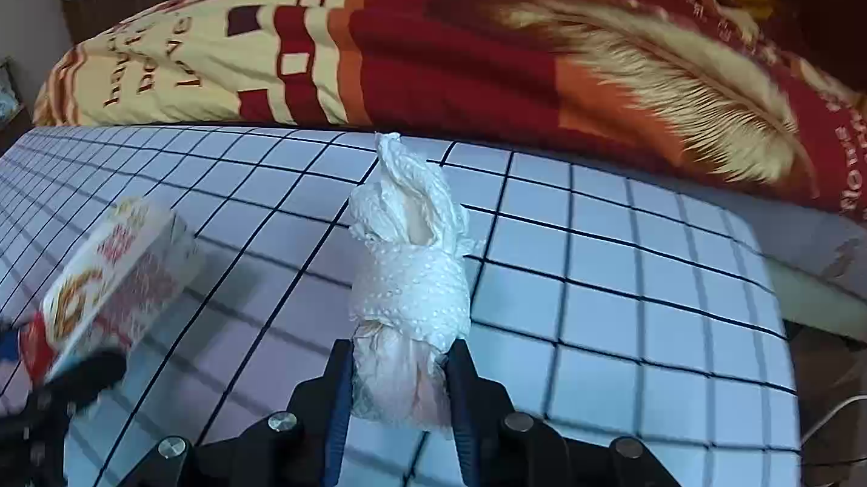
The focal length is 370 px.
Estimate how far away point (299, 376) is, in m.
0.158
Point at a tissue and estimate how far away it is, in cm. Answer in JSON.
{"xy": [411, 292], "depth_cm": 10.9}
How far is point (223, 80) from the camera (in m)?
0.325
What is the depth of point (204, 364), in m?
0.164
